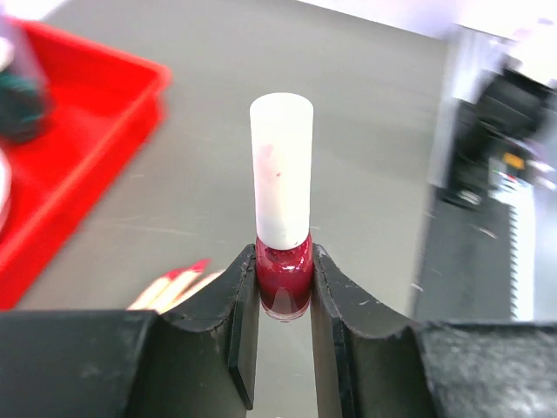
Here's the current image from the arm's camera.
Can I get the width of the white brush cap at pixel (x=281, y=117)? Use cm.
1.6 centimeters.
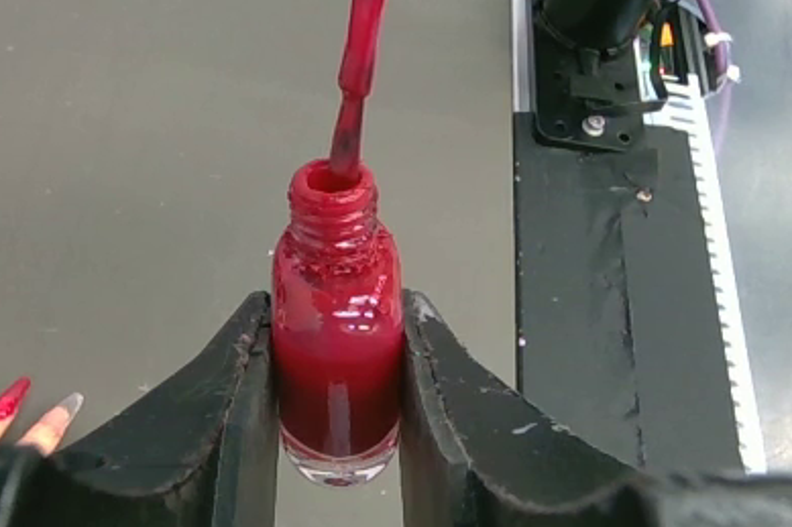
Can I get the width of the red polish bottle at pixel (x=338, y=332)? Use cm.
1.9 centimeters.
